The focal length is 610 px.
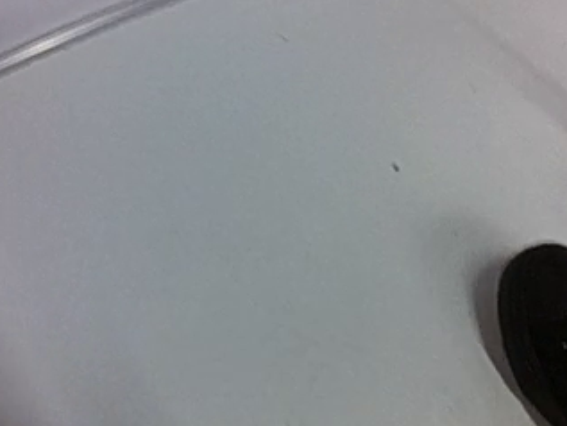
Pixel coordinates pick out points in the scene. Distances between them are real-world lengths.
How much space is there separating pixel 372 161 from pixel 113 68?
22.6cm

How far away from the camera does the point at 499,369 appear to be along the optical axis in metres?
0.345

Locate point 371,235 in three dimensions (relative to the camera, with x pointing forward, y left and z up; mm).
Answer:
(397, -58, -15)

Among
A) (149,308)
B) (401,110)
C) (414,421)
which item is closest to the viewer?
(414,421)

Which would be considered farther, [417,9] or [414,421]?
[417,9]

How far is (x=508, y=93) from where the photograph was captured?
484 mm

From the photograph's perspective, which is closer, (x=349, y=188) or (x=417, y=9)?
(x=349, y=188)

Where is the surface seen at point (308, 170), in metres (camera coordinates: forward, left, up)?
(0.427, -0.018, 0.029)

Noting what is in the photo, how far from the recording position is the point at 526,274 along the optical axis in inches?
13.08

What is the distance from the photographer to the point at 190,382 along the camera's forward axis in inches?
13.21

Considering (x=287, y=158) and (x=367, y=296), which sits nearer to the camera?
(x=367, y=296)

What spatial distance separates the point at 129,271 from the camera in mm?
376

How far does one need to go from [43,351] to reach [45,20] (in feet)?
1.079

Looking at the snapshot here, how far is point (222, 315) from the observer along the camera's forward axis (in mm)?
361

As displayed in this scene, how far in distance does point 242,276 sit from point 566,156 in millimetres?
272

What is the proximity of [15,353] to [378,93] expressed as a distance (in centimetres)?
32.7

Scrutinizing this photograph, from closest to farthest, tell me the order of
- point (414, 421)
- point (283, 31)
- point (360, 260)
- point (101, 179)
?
1. point (414, 421)
2. point (360, 260)
3. point (101, 179)
4. point (283, 31)

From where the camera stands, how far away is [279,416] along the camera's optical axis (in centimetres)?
32.6

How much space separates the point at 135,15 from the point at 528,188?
37.1 centimetres

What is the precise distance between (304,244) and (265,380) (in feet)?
0.313

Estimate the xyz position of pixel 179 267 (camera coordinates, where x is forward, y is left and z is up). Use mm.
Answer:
(378, 65, -34)

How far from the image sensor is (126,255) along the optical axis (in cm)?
38.2

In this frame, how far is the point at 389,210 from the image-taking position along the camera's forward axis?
41.0 centimetres
